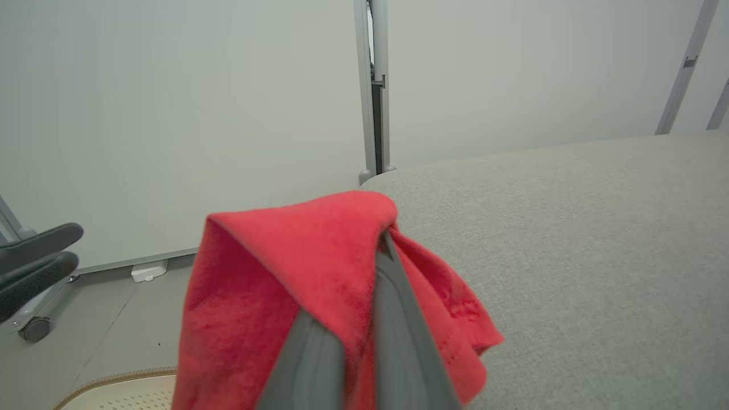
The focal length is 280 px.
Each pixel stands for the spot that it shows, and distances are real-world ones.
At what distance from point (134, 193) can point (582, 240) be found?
0.96 metres

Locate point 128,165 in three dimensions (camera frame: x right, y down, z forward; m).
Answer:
(-0.598, -0.097, 0.696)

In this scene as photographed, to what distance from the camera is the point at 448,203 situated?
41.3cm

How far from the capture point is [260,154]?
75.6 centimetres

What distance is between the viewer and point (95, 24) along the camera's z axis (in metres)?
0.55

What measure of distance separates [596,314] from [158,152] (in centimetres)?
89.0

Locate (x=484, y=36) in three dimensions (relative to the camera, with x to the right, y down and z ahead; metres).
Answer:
(0.325, -0.443, 0.723)

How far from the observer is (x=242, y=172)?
771mm

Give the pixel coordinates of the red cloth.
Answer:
(285,267)

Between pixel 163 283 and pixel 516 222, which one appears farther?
pixel 163 283

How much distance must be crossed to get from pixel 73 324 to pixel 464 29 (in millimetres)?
1313

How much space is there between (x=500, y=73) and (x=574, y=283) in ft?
2.34

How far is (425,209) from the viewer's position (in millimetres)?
409

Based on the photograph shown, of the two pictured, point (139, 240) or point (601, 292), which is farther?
point (139, 240)

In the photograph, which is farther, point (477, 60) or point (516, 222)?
point (477, 60)

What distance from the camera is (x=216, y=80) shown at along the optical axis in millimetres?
650

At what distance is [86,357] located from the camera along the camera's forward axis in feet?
2.07

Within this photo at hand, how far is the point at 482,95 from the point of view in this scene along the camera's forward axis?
0.81 meters

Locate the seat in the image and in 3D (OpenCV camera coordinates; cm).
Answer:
[569,240], at (23.7, 4.2, 31.3)
